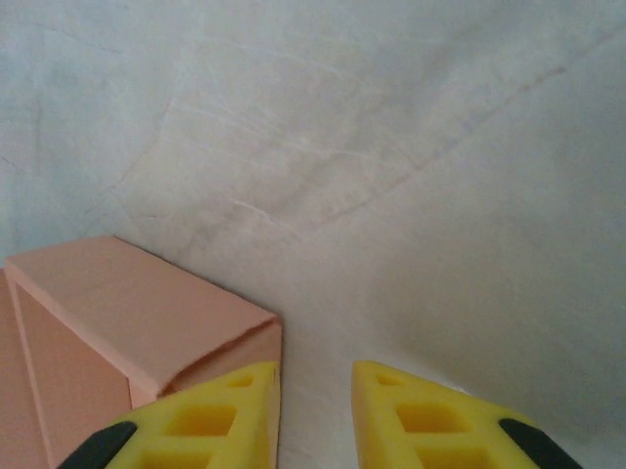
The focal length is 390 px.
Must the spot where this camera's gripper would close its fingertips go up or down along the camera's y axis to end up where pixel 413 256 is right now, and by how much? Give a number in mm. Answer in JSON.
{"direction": "up", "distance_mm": 30}

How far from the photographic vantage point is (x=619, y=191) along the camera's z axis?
0.066 metres

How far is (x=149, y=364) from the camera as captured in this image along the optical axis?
94 mm

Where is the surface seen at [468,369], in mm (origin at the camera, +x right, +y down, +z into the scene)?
(38, 32, 90)

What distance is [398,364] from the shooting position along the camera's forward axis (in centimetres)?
10.1

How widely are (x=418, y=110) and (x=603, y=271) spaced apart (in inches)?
1.86

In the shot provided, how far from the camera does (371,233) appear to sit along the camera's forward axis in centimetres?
9.7

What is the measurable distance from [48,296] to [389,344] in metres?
0.107

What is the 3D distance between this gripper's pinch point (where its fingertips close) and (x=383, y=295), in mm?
27

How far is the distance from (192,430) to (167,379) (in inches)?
0.80

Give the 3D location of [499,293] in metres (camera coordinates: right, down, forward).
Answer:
(0.041, 0.012, 0.082)

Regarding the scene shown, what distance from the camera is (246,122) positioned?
11.1 cm

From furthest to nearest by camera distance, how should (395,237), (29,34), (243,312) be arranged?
1. (29,34)
2. (243,312)
3. (395,237)

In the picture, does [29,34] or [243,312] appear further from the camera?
[29,34]

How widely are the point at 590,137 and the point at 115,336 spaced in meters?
0.117

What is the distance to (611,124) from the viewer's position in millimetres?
65

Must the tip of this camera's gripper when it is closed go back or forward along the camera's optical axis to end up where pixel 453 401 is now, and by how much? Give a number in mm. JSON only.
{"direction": "back", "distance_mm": 23}

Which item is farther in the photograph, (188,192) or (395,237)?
(188,192)

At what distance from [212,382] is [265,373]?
0.44 inches

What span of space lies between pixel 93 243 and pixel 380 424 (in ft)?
0.486

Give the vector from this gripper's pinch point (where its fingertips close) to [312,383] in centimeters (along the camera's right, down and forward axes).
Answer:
(0.0, 1.2, 2.9)

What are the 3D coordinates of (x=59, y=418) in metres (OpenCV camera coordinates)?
(-0.105, 0.077, 0.160)

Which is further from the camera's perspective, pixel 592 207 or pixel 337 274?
pixel 337 274

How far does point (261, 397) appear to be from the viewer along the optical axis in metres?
0.073

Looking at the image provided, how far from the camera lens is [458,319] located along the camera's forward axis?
8.9 centimetres

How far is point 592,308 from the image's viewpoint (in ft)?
0.238

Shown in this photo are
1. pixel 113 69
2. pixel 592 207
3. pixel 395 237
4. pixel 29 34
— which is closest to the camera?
pixel 592 207
